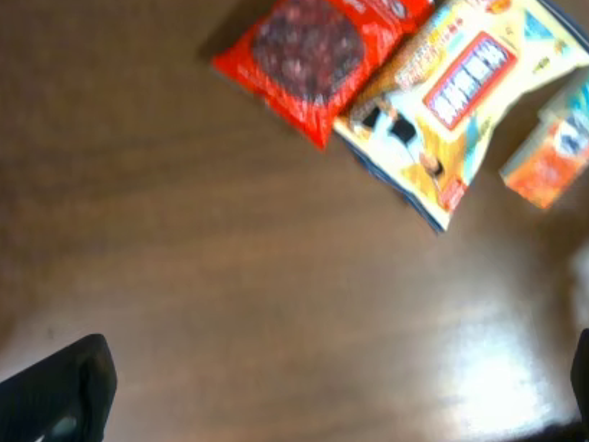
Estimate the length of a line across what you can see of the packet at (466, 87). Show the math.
True size ≈ 21.5 cm
Opposite edges: (384, 179), (546, 0)
Size in the image = √((546 − 384)² + (179 − 0)²) = 241 px
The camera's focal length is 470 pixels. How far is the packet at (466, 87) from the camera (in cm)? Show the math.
Distance from the camera = focal length × true size / size in the image = 470 × 21.5 / 241 = 41.9 cm
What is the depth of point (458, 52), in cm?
40.3
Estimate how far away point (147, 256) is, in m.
0.395
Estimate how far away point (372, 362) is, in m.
0.442
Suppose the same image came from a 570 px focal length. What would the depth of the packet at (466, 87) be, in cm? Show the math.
Distance from the camera = focal length × true size / size in the image = 570 × 21.5 / 241 = 50.9 cm
